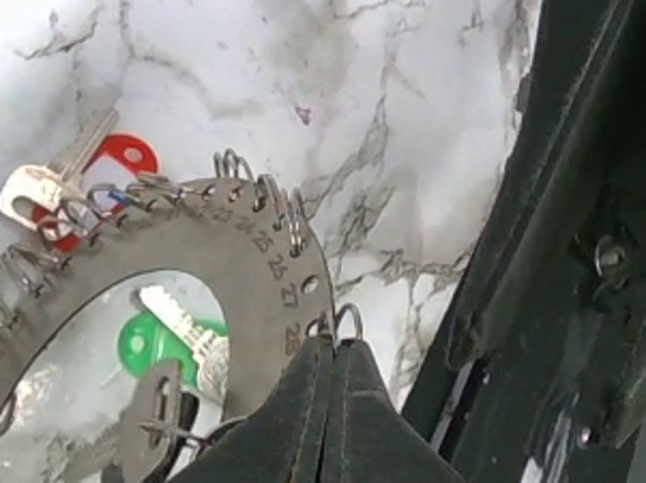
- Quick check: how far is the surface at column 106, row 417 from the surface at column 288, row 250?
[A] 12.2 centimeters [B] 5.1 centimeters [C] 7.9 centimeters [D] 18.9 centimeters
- [A] 12.2 centimeters
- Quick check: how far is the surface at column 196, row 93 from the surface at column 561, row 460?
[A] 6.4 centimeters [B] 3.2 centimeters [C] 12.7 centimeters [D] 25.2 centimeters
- [D] 25.2 centimeters
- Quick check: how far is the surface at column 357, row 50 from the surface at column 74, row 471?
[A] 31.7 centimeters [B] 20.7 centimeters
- [B] 20.7 centimeters
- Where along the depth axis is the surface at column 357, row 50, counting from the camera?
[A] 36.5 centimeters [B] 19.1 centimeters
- [A] 36.5 centimeters
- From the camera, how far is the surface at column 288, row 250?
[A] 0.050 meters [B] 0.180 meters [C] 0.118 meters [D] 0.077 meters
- [B] 0.180 meters
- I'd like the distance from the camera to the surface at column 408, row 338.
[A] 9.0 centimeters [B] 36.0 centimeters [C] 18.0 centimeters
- [B] 36.0 centimeters
